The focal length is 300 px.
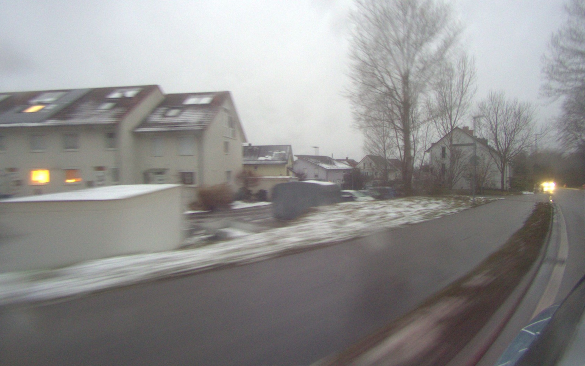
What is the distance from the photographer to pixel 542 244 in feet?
22.7

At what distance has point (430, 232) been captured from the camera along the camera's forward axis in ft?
26.2

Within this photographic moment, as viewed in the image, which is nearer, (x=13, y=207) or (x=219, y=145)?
(x=13, y=207)

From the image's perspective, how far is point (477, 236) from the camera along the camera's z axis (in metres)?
7.60

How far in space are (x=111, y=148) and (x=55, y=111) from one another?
21.3 ft

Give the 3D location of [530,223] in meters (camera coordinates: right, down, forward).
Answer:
(7.88, 1.36, 9.85)

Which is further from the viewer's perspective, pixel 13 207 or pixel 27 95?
pixel 27 95

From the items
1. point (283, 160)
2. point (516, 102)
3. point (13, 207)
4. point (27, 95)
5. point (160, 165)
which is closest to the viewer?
point (13, 207)

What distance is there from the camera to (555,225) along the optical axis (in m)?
10.4

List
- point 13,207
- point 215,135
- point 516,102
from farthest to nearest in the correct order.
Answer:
point 516,102 > point 215,135 > point 13,207

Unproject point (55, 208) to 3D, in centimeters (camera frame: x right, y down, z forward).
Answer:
(-553, 66, 718)

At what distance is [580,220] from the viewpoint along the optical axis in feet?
38.5

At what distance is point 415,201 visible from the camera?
16.4m

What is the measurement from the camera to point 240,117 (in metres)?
33.5

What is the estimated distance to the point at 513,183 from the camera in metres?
50.0

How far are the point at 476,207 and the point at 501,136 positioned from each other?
30058mm

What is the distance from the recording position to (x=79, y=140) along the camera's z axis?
2438 centimetres

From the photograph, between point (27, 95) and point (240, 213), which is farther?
point (27, 95)

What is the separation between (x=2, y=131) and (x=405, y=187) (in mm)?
33194

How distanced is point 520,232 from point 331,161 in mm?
63685

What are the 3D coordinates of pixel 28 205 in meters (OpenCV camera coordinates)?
(-6.14, 0.58, 7.14)

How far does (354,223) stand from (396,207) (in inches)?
191

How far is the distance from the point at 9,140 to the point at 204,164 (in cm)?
1640
